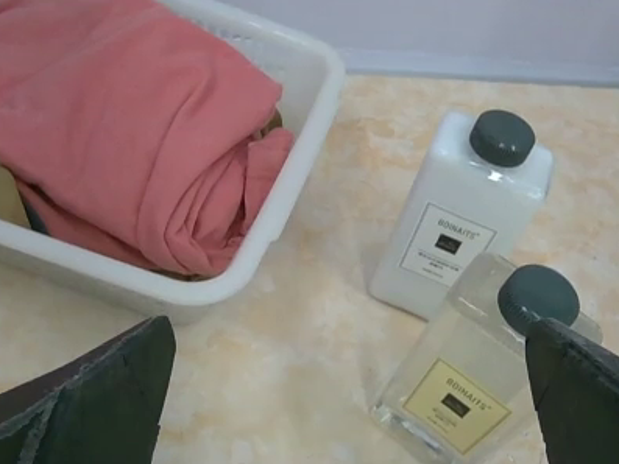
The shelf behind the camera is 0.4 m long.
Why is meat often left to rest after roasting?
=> Resting lets the juices settle back through the meat, so less runs out when it is cut.
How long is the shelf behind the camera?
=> 0.4 m
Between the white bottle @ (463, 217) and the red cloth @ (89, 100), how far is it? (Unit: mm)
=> 249
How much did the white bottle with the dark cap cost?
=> I can't tell the bottle's price from the photo.
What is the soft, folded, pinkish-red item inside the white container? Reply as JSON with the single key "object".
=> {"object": "cloth"}
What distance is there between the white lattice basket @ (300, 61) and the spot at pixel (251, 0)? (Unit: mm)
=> 145
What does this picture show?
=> Two dark-capped bottles, one white and one clear, stand on a pale patterned surface next to a white basket holding a pinkish-red cloth, with dark gripper fingers at the lower edges.
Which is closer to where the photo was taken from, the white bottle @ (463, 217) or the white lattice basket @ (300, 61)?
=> white bottle
